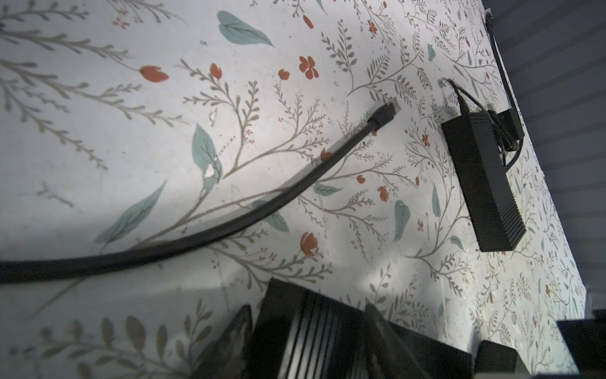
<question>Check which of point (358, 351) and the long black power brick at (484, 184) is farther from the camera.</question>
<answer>long black power brick at (484, 184)</answer>
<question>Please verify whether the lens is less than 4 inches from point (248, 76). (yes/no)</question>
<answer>no</answer>
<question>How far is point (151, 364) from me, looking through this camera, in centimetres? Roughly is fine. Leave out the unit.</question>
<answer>8</answer>
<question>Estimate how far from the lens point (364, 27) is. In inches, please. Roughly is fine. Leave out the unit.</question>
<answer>8</answer>
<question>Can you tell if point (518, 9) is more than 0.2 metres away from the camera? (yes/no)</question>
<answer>yes</answer>
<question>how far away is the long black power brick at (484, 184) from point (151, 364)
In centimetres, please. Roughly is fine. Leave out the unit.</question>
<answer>29</answer>
